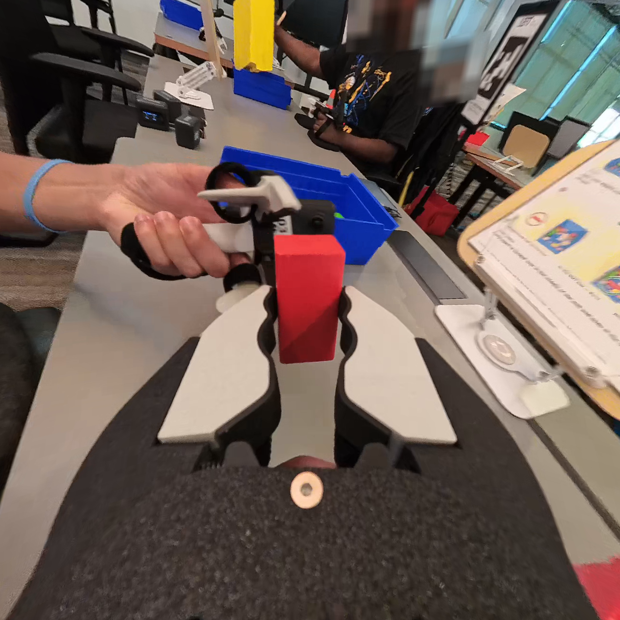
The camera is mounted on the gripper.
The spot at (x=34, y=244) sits 343 millimeters from the camera.
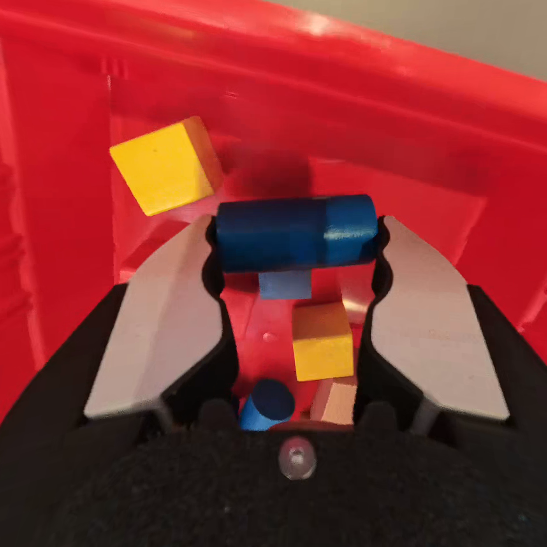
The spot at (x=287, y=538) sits 46 millimeters from the camera.
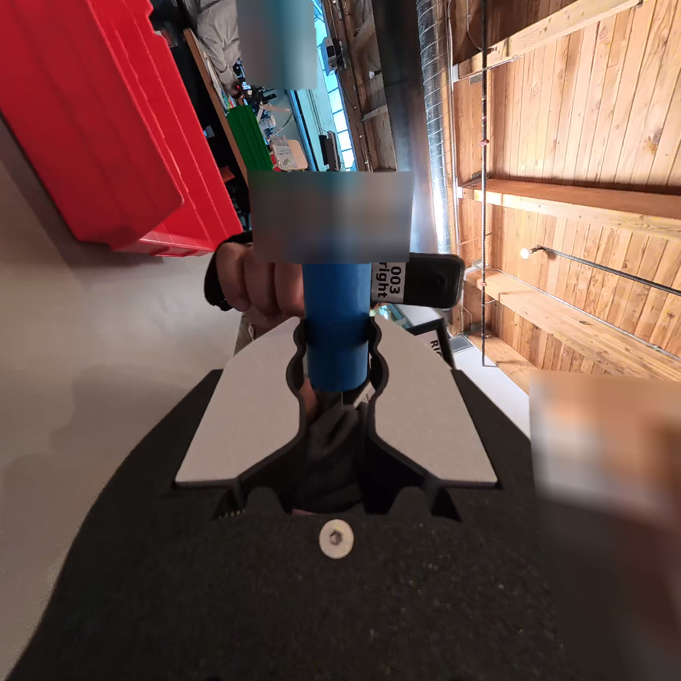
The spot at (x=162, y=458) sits 66 millimeters from the camera.
